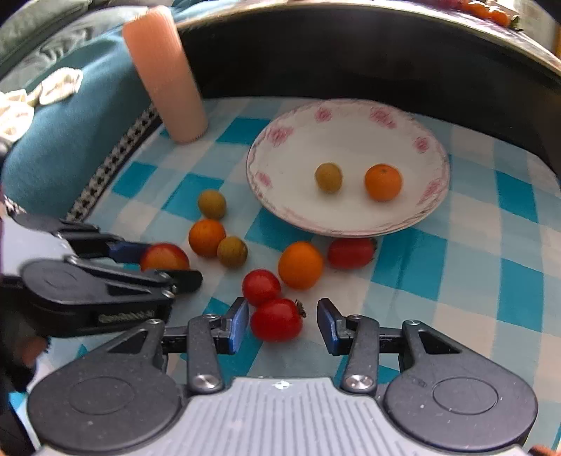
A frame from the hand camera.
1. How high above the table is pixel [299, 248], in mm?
It's 27 millimetres up.
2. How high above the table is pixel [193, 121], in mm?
It's 27 millimetres up.
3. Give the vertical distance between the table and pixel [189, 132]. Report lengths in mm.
It's 16 millimetres up.
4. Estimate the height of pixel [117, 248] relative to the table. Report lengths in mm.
Its height is 55 millimetres.
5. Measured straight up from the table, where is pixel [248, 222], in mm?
It's 0 millimetres up.
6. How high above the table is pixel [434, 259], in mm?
Its height is 0 millimetres.
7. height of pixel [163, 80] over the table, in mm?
It's 102 millimetres up.
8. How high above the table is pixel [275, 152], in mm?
It's 16 millimetres up.
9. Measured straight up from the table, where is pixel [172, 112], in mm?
Its height is 54 millimetres.
